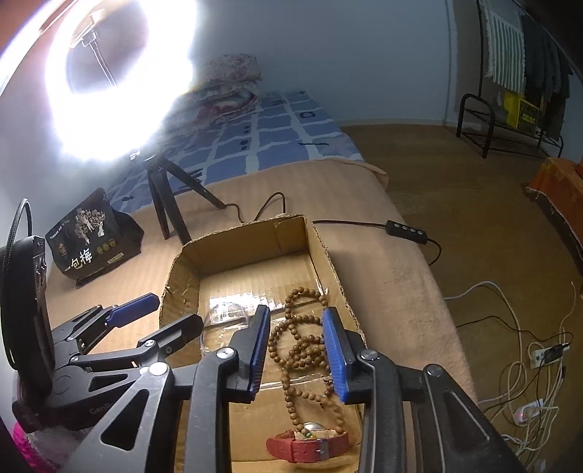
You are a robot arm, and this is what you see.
What distance separates the spot at pixel (x=184, y=253) from the spot at pixel (x=368, y=393)? Report lengths in meters. Reply in plain English. roughly 0.256 meters
Is the spot at pixel (x=124, y=368) more in the foreground than the spot at pixel (x=128, y=219)? Write 1 for yes and 0 for no. 1
What's the z-distance of the spot at pixel (x=368, y=393) from the camera? Report lengths in meters. Reply in plain English. Somewhere near 0.064 meters.
depth of the spot at pixel (x=184, y=253)
Report lengths in meters. Reply in plain English. I'd estimate 0.257 meters.
